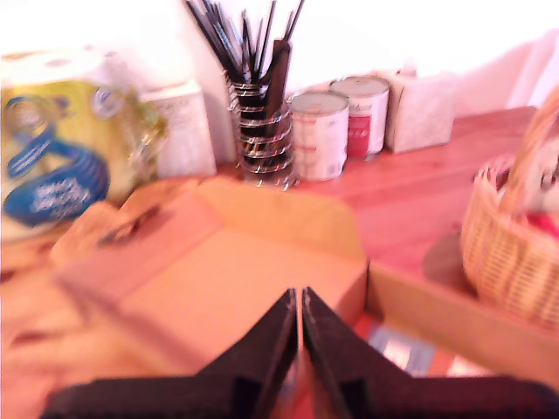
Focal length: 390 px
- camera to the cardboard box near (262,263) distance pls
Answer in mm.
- The depth is 411 mm.
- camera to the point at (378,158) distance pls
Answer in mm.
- The depth is 705 mm.
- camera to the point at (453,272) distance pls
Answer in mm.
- The depth is 459 mm.
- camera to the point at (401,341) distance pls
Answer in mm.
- The depth is 383 mm.
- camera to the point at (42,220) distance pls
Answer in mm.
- The depth is 537 mm.
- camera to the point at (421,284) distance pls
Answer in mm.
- The depth is 364 mm.
